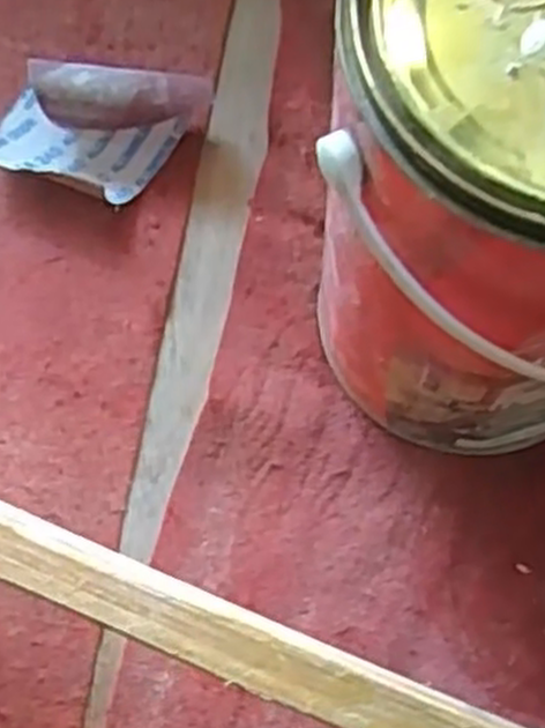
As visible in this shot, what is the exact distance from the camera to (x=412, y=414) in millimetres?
485

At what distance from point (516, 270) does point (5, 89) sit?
0.398 meters

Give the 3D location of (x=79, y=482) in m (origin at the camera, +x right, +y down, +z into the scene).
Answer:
(-0.108, 0.067, 0.518)

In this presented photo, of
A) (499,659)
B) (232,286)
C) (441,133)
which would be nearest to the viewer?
(441,133)

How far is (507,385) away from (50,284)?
11.23 inches

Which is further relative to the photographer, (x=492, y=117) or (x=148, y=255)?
(x=148, y=255)

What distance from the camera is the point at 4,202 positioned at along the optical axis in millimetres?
584

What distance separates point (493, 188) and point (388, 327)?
0.410 feet

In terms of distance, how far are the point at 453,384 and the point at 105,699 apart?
246 millimetres

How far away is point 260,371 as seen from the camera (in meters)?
0.538

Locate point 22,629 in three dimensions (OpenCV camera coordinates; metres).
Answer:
(-0.134, 0.142, 0.487)

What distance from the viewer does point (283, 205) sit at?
1.898ft

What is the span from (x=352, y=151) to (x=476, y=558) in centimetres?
25.8

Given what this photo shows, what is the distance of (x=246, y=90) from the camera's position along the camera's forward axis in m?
0.602

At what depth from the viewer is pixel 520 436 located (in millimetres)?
509

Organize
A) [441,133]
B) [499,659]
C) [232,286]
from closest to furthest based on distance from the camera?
[441,133]
[499,659]
[232,286]

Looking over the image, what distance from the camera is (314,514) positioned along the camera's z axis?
1.676 feet

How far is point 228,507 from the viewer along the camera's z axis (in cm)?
51.3

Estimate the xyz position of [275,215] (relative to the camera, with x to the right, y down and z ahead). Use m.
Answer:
(0.002, -0.089, 0.578)

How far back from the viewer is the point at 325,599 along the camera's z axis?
0.491 m

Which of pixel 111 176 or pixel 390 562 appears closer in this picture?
pixel 390 562

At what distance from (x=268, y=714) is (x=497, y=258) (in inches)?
10.84

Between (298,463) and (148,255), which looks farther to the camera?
(148,255)
